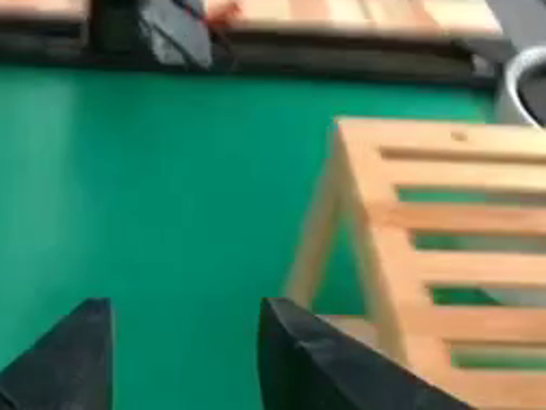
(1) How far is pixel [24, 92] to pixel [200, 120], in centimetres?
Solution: Best guess: 15.4 cm.
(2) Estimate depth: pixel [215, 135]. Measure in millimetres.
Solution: 589 mm.
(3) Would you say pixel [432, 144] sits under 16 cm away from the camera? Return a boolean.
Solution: false
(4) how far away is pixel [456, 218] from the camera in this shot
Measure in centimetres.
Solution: Its depth is about 31.2 cm.
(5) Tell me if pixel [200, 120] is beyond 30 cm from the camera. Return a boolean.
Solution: true
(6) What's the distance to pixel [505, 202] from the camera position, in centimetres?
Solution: Its depth is about 33.7 cm.
